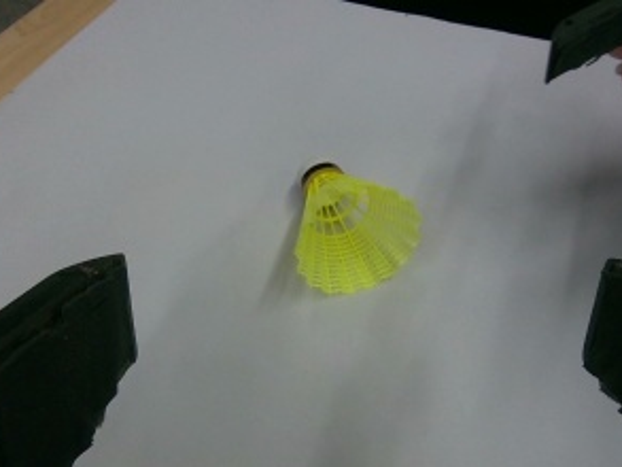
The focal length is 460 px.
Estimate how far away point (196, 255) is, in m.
0.261
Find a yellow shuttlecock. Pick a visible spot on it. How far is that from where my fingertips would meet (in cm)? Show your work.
Where the fingertips would meet: at (358, 281), depth ≈ 11.2 cm
Yellow shuttlecock: at (368, 253), depth ≈ 25.0 cm
Forward = object depth − fingertip depth = 25.0 − 11.2 = 13.8 cm
Right of the fingertips ≈ 1.9 cm
Down from the fingertips ≈ -0.7 cm
Distance = √(forward² + right² + down²) = √(13.8² + 1.9² + (-0.7)²) = 13.9 cm
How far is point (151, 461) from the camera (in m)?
0.202
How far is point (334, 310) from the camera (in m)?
0.241
